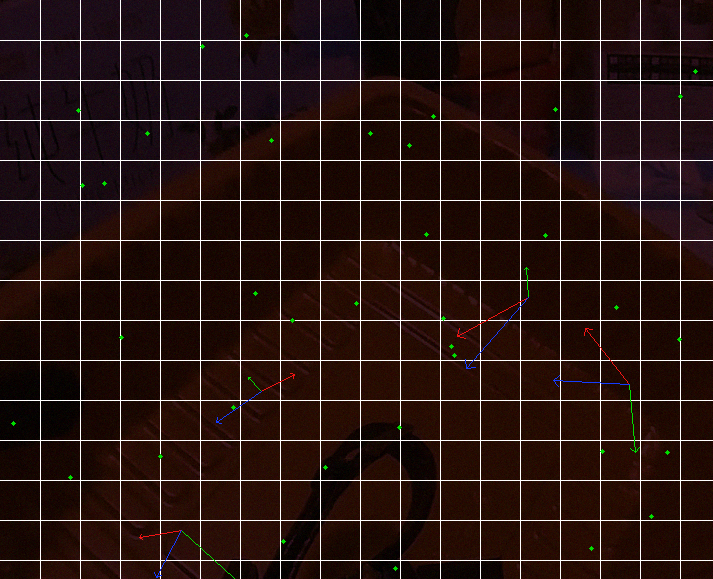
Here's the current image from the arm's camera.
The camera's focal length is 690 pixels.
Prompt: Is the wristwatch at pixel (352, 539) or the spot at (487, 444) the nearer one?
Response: the wristwatch at pixel (352, 539)

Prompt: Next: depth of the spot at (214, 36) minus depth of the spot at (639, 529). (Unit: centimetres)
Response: 14.1 centimeters

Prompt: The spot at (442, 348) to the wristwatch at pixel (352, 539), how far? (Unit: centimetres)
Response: 9.6 centimeters

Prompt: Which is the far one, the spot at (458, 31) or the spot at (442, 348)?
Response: the spot at (458, 31)

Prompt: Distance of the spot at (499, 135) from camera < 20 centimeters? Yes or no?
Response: no

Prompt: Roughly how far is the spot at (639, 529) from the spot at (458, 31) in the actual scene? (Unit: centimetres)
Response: 35.7 centimeters

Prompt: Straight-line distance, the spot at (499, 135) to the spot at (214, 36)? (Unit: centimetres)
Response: 18.0 centimeters

